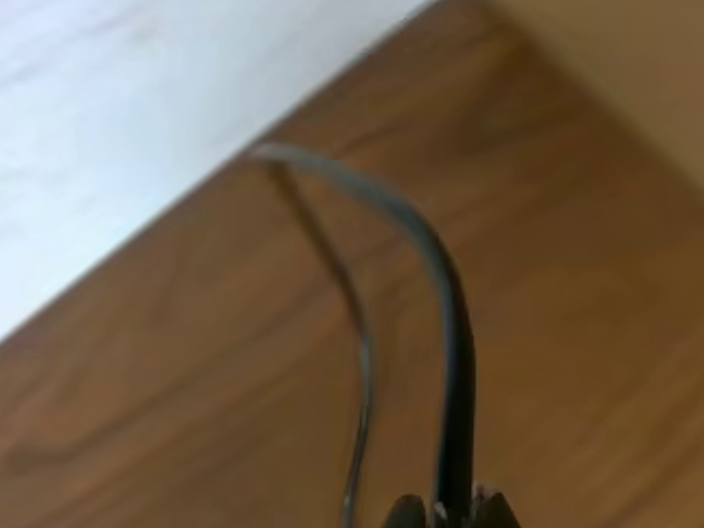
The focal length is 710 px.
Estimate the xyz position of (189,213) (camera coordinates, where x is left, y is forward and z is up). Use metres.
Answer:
(0.098, 0.456, 0.031)

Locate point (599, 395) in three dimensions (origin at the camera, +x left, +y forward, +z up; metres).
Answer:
(-0.125, 0.345, -0.066)

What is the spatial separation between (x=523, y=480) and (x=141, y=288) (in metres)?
0.252

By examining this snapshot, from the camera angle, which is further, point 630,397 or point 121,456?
point 121,456

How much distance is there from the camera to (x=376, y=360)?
0.386 meters

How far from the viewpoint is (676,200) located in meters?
0.371

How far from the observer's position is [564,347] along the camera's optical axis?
0.359 m

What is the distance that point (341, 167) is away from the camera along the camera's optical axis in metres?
0.438

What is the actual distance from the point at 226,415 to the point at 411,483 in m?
0.111

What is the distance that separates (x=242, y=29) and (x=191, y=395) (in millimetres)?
204

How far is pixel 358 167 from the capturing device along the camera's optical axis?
43.5 cm

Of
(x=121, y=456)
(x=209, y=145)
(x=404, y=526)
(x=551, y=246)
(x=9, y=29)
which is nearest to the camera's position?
(x=404, y=526)

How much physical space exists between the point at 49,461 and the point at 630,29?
39.1 cm

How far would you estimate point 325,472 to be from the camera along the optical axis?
371 millimetres

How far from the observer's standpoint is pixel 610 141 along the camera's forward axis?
0.395 metres

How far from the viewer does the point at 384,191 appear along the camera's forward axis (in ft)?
1.377

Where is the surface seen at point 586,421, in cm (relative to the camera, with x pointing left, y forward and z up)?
(-11.8, 34.3, -7.9)

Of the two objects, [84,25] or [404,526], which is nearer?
[404,526]

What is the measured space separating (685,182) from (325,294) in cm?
20.9

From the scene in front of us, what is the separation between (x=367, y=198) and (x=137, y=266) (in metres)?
0.148

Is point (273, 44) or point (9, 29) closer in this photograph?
point (9, 29)

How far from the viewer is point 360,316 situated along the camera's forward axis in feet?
1.307

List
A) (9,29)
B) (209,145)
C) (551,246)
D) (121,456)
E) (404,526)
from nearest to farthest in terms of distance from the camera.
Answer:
1. (404,526)
2. (9,29)
3. (551,246)
4. (121,456)
5. (209,145)
